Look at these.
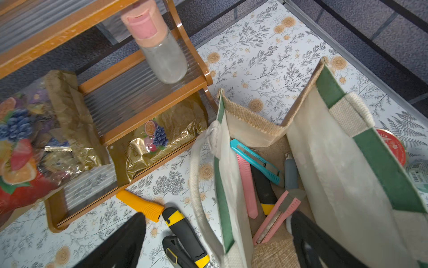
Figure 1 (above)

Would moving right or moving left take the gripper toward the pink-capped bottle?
Left.
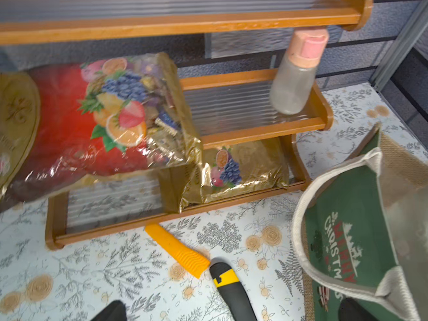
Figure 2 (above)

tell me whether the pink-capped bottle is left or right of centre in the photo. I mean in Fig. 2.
Right.
